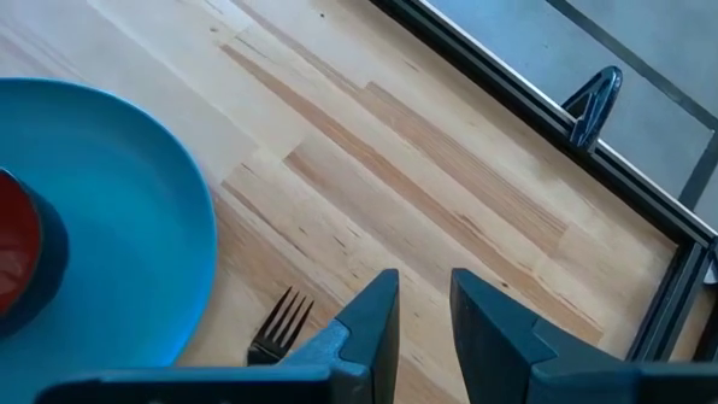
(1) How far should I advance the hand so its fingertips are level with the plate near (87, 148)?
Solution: 20.9 centimetres in the pointing direction.
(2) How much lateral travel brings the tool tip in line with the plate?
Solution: Approximately 25.1 centimetres to the left.
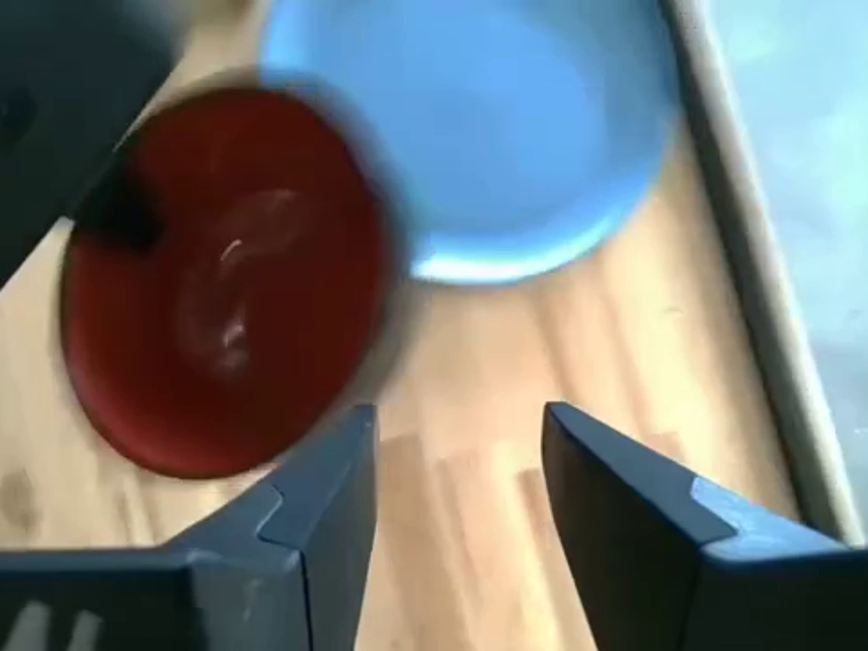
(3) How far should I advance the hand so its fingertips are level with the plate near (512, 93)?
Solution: 35.3 centimetres in the pointing direction.
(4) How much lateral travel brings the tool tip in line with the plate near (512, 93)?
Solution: Approximately 6.1 centimetres to the right.
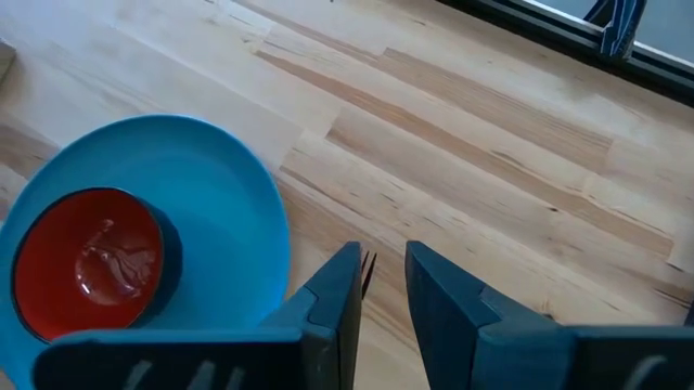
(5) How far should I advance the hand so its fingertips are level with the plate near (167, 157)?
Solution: 24.5 centimetres in the pointing direction.
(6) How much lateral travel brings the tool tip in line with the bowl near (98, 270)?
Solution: Approximately 23.1 centimetres to the left.
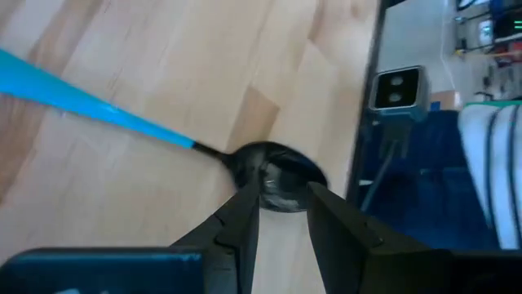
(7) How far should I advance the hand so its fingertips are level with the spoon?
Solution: 4.7 centimetres in the pointing direction.
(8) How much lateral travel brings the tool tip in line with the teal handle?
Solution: Approximately 9.4 centimetres to the left.
